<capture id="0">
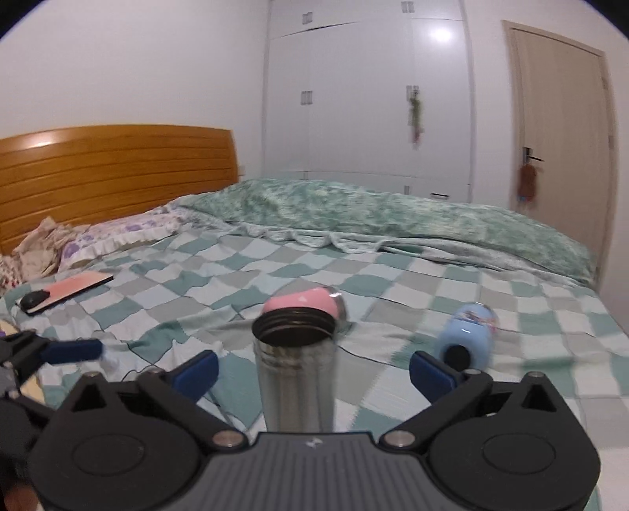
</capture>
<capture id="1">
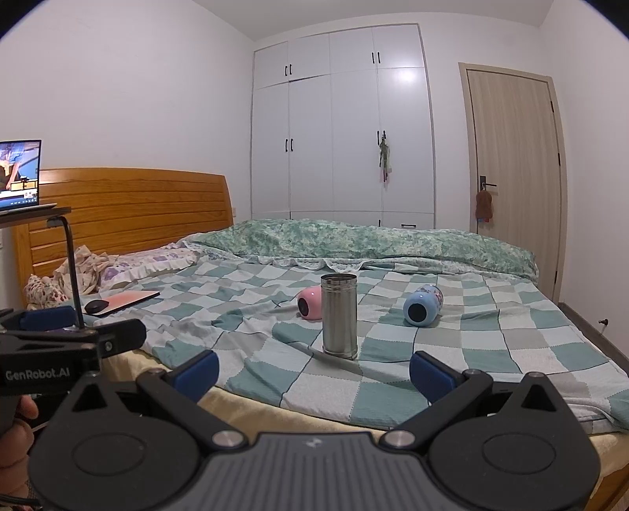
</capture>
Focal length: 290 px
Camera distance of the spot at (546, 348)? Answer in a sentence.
The spot at (546, 348) sits 44.1 centimetres from the camera.
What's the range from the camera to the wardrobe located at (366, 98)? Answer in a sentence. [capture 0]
The camera sees the wardrobe located at (366, 98) at a depth of 184.8 centimetres.
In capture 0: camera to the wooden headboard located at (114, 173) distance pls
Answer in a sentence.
Seen from the camera, the wooden headboard located at (114, 173) lies at a depth of 115.7 centimetres.
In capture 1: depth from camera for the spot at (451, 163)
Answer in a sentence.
From the lens, the spot at (451, 163) is about 203.8 centimetres away.
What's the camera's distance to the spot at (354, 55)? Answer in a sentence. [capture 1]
Seen from the camera, the spot at (354, 55) lies at a depth of 205.2 centimetres.
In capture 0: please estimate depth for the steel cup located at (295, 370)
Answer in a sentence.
The depth at the steel cup located at (295, 370) is 19.0 centimetres.
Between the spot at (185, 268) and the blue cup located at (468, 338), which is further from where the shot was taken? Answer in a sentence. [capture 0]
Comparing the blue cup located at (468, 338) with the spot at (185, 268), the object at greater depth is the spot at (185, 268).
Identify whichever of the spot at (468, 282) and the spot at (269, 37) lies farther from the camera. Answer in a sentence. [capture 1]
Of the pair the spot at (468, 282) and the spot at (269, 37), the one farther out is the spot at (269, 37).
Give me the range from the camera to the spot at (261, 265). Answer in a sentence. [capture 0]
The camera sees the spot at (261, 265) at a depth of 76.5 centimetres.
